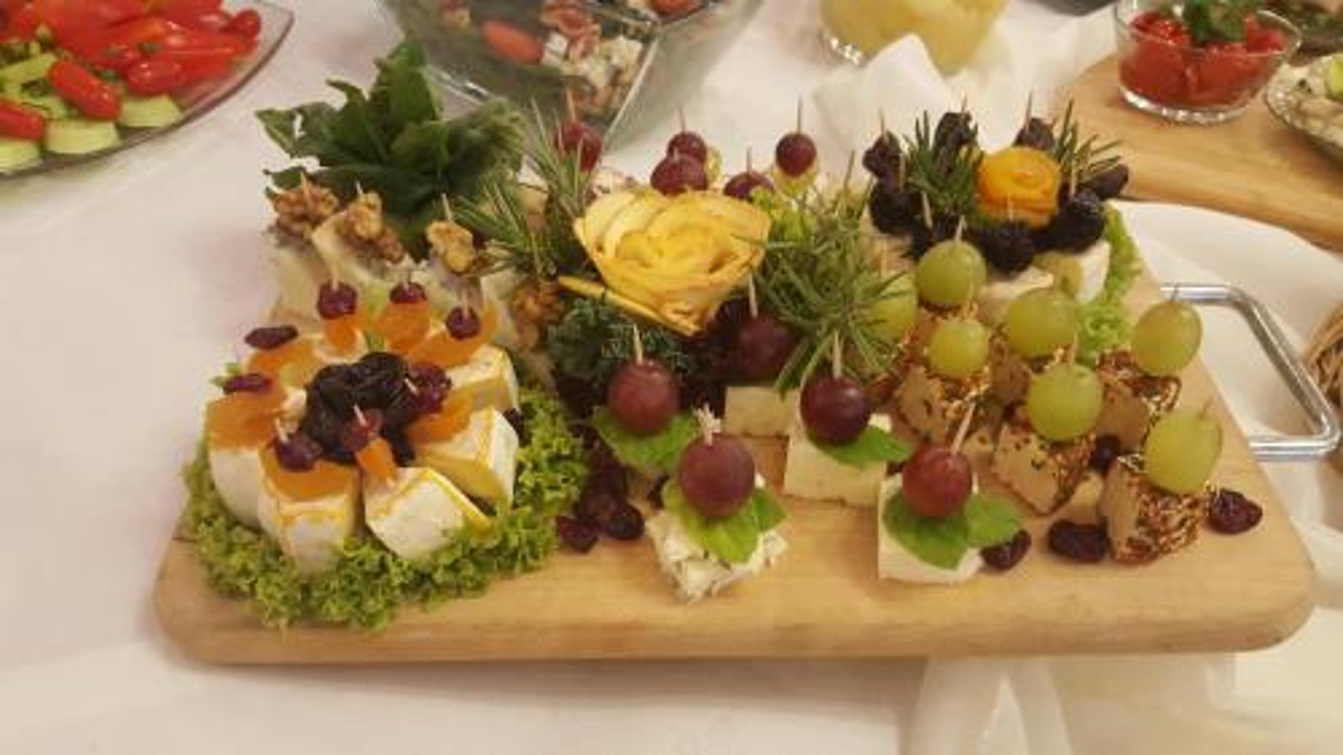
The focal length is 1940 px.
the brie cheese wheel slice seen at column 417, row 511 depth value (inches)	25.2
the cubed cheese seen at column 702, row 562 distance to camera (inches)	25.8
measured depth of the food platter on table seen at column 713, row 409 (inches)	28.5
